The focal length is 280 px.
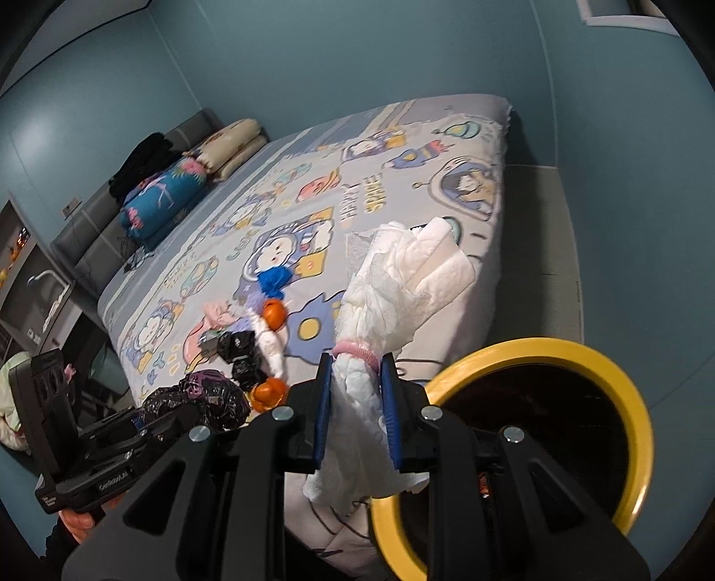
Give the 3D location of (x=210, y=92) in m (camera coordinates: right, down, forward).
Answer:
(-1.311, -1.765, 1.710)

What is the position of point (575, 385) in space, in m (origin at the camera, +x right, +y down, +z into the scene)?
(0.227, 0.099, 0.205)

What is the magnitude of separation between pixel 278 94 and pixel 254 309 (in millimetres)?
1878

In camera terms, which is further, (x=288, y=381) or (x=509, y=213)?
(x=509, y=213)

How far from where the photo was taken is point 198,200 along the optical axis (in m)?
1.52

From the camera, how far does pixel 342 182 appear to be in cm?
76.9

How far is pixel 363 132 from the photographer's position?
43.38 inches

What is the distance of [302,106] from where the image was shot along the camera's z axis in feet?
5.28

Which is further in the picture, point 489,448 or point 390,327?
point 390,327

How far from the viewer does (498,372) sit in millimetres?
239

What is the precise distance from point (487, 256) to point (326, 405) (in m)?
0.43

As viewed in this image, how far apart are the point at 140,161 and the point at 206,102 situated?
111.1 cm

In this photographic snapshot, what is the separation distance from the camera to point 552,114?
962 millimetres

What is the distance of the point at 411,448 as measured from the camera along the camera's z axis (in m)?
0.07

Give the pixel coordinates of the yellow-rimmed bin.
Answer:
(626,393)

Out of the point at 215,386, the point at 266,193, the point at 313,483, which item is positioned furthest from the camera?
the point at 266,193

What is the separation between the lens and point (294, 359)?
0.42 metres

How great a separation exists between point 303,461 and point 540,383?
27.6cm
